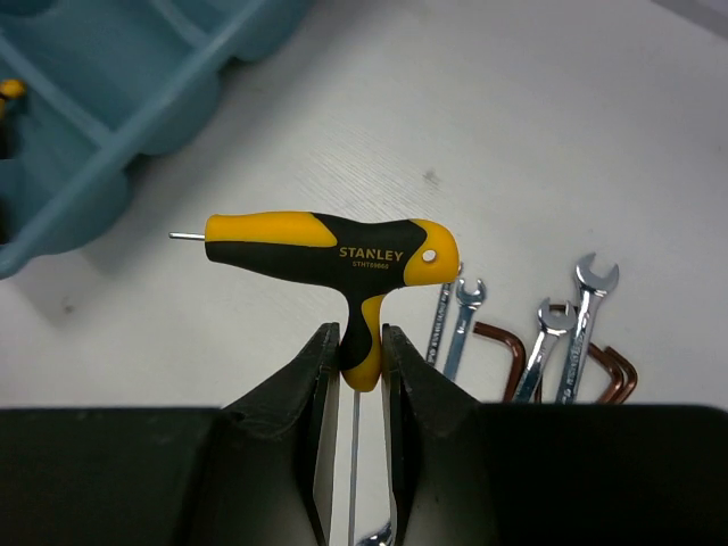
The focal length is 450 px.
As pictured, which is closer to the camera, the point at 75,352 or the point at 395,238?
the point at 395,238

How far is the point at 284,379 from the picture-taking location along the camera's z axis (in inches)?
3.73

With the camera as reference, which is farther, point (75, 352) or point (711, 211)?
point (75, 352)

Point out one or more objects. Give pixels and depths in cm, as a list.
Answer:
- yellow-and-black T-handle screwdriver (330, 250): 12.5 cm

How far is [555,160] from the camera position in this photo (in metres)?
0.385

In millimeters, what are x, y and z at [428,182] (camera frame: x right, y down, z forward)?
(60, -78, 395)

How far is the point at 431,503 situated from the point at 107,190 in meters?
0.397

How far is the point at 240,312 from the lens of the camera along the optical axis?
15.48 inches

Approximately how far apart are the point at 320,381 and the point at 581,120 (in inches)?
15.41

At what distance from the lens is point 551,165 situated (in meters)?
0.385

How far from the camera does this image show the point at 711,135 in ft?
1.226

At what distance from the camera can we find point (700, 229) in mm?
360

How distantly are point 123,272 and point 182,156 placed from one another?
0.403 feet

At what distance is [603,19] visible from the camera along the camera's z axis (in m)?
0.406

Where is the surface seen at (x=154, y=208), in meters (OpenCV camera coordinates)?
(-0.195, -0.059, 0.422)

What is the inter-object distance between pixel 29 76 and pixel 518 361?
47.0cm

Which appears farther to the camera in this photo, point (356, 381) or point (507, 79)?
point (507, 79)

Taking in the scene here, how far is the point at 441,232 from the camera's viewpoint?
0.129 meters
